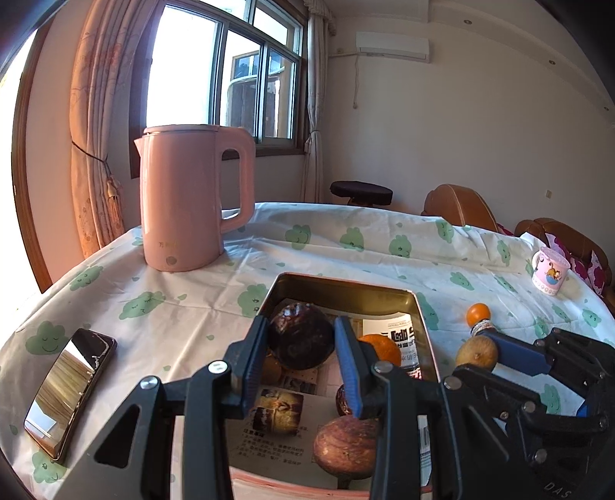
**Question:** Told to pick the object farther left in the photo, which should the robot choose: the kettle or the dark round fruit at pixel (302, 339)?
[A] the dark round fruit
[B] the kettle
**Answer:** B

**Question:** If a vertical line swept across the image from right to left, which would it hit last: the kiwi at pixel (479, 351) or the dark round fruit at pixel (302, 339)?
[A] the kiwi
[B] the dark round fruit
**Answer:** B

**Question:** Claim one: the kettle is bigger than the dark round fruit at pixel (302, 339). Claim two: the dark round fruit at pixel (302, 339) is bigger than the kettle. Which claim is true, claim one or claim two?
[A] claim one
[B] claim two
**Answer:** A

**Question:** To widen the gap between the kiwi and the kettle by moving only the kiwi, should it be shoved left or right in the image?
[A] left
[B] right
**Answer:** B

**Question:** Is the statement that the dark round fruit at pixel (302, 339) outsizes the kettle in real life untrue?
[A] yes
[B] no
**Answer:** A

**Question:** Would the dark round fruit at pixel (302, 339) need a longer hook than the kettle to pull it in to the camera?
[A] no
[B] yes
**Answer:** A

